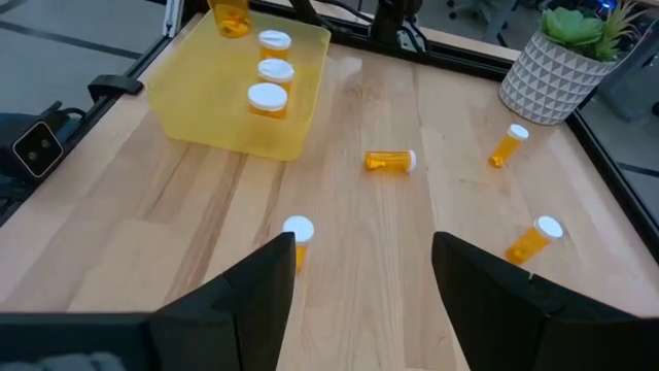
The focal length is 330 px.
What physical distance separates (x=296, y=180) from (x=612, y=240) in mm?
418

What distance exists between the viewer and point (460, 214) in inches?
16.20

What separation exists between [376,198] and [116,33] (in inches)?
88.44

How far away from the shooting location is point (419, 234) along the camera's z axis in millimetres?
380

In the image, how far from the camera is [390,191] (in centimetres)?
41.5

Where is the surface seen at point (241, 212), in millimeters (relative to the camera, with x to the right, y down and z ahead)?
(-95, 27, 353)

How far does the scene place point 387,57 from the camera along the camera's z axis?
2.143 ft

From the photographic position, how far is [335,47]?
2.089 feet

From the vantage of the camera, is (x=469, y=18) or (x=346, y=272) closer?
(x=346, y=272)

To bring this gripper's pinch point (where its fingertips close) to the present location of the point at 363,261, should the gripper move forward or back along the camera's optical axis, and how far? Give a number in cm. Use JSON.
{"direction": "forward", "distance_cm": 23.3}

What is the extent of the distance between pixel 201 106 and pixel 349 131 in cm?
20.4

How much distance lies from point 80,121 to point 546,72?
66.8cm

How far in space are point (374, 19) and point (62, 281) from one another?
62.0 cm

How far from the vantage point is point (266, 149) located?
400 millimetres

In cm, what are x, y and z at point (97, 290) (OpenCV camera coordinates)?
(-19.5, 8.6, 27.5)

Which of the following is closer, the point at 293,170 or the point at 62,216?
the point at 62,216

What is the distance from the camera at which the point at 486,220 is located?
16.33 inches

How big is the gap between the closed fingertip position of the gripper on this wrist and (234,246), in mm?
244

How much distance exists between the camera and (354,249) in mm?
350

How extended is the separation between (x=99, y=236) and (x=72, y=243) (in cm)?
2.1

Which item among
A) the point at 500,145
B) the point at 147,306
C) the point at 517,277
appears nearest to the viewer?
the point at 517,277

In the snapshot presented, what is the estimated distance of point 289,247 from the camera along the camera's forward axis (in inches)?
3.71

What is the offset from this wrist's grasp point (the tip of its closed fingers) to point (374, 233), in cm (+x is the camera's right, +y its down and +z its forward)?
(3.7, 3.2, 26.0)

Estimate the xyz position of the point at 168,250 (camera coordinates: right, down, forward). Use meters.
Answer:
(-0.152, 0.059, 0.310)

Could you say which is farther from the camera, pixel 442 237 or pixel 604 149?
pixel 604 149

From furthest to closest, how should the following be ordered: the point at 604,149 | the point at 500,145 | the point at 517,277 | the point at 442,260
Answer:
1. the point at 604,149
2. the point at 500,145
3. the point at 442,260
4. the point at 517,277

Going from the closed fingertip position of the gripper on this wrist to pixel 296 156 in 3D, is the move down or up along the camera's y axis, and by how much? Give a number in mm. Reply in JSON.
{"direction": "up", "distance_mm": 56}
